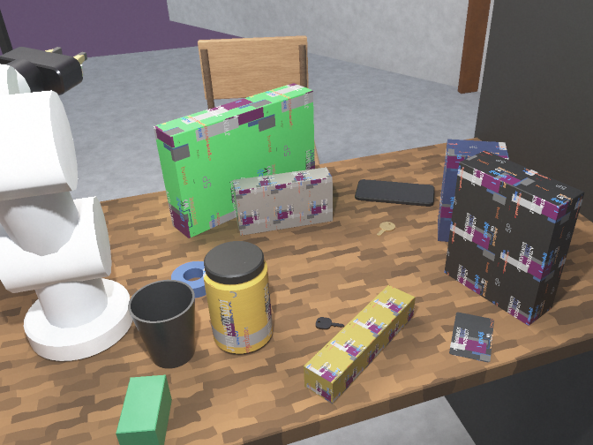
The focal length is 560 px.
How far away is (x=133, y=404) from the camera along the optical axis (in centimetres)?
64.3

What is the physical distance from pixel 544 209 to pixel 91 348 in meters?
0.62

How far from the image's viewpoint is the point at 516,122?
1145 millimetres

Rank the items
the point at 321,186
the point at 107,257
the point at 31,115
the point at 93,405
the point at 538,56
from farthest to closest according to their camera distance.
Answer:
the point at 538,56, the point at 321,186, the point at 107,257, the point at 93,405, the point at 31,115

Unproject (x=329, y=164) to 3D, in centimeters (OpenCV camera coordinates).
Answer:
(7.2, -12.5, 121.1)

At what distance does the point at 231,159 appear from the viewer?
984 mm

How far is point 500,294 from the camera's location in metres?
0.80

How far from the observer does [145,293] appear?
745 millimetres

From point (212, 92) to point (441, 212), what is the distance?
1.54 meters

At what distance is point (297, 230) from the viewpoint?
1.00 m

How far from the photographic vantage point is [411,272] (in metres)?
0.89

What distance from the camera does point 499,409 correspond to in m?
1.44

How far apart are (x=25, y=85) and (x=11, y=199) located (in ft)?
1.49

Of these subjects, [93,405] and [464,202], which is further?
[464,202]

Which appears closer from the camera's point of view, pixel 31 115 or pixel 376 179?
pixel 31 115

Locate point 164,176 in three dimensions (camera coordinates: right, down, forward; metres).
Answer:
(-0.225, -0.079, 0.971)

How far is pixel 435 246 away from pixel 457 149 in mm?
172
